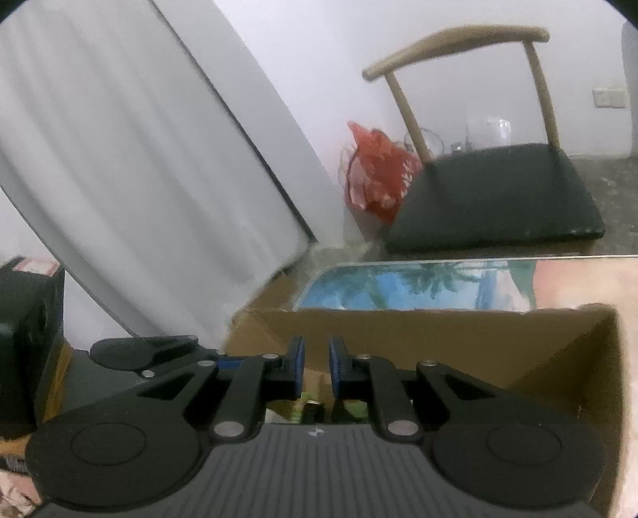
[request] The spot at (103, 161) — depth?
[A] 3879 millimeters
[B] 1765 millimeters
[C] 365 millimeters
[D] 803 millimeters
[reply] D
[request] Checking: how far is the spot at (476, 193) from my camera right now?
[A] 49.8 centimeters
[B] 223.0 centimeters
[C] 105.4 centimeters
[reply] A
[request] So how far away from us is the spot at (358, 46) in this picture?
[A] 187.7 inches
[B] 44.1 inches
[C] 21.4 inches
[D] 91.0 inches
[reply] B
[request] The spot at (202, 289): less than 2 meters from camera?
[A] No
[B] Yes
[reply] B
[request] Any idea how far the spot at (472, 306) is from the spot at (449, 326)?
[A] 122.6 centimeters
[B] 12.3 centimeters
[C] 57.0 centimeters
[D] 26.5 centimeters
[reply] B
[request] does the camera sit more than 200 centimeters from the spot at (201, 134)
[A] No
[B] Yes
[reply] A
